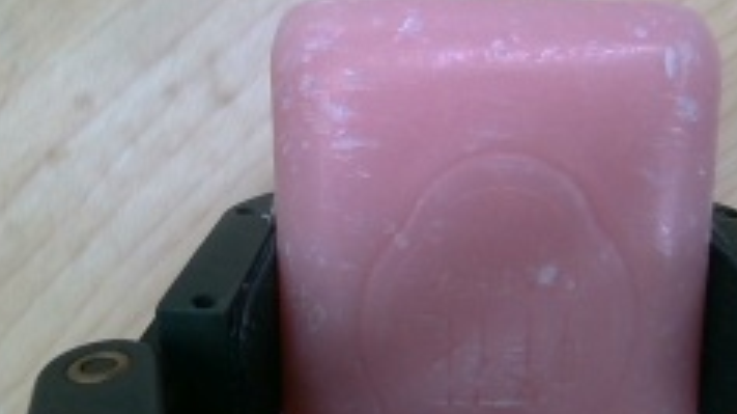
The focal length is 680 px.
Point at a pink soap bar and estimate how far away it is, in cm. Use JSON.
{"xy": [495, 122], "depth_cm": 7.7}
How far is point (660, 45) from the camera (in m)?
0.076
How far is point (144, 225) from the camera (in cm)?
13.5
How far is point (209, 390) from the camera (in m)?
0.074
